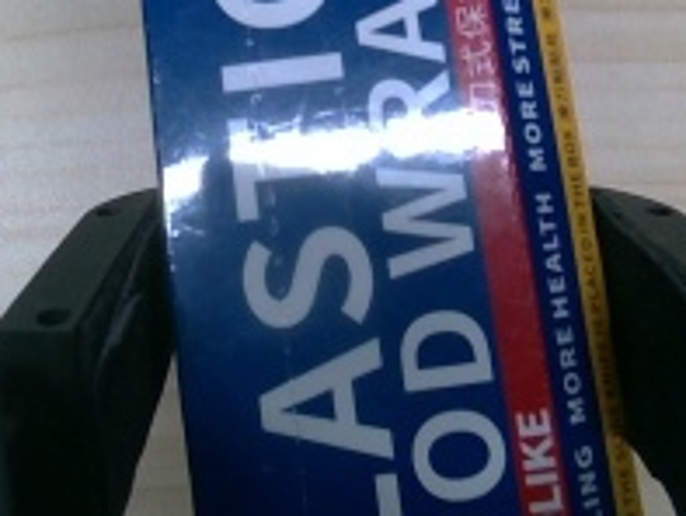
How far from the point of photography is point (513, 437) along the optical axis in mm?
77

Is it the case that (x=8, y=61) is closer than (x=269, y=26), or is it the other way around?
(x=269, y=26)

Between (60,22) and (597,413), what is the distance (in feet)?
0.364

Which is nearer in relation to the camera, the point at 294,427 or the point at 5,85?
the point at 294,427

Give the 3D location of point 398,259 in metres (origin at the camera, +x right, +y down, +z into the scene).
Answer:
(0.005, 0.000, 0.077)

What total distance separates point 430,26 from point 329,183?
2.0cm

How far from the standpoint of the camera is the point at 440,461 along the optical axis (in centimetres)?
7.6

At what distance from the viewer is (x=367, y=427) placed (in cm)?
7.5

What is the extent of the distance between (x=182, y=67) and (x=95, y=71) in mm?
66

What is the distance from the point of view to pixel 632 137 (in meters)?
0.151

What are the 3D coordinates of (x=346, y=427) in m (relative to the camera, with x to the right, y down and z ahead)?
(0.000, 0.016, 0.075)

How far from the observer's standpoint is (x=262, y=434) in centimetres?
7.4

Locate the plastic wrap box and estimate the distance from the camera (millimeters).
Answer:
(349, 214), 76 millimeters

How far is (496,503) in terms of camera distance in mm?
76

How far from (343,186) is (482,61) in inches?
0.79

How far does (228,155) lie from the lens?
76 mm

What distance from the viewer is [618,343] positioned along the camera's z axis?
0.084m
